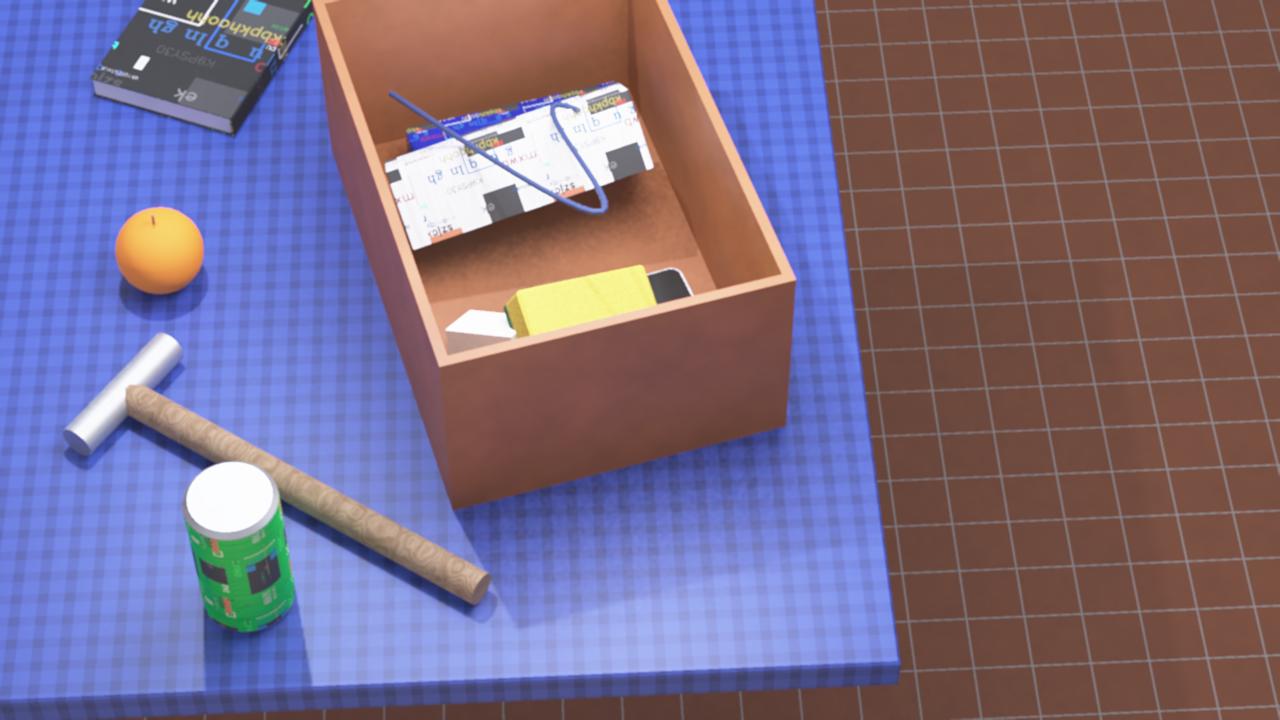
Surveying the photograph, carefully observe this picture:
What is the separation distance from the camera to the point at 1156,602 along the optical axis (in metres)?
2.812

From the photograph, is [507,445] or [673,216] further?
[673,216]

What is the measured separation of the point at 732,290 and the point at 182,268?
457mm

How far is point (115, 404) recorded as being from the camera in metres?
2.036

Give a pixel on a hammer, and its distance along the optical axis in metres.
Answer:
[290, 480], 1.991 metres

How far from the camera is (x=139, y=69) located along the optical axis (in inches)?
88.99

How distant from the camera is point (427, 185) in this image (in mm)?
2090

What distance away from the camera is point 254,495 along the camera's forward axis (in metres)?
1.863

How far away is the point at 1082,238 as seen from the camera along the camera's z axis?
3125 millimetres

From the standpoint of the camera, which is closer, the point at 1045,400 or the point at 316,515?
the point at 316,515

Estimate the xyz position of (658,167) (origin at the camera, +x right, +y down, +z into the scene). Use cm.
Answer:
(1.5, -15.6, 221.5)

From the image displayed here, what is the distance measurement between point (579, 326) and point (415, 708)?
0.935 meters

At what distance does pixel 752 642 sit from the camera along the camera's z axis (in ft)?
6.343

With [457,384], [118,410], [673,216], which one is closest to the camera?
[457,384]

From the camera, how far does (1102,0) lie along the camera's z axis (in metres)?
3.369

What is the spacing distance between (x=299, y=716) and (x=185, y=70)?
75.9 cm

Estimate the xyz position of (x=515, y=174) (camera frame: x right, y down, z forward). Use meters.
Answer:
(-0.093, -0.138, 2.032)

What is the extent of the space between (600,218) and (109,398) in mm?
417
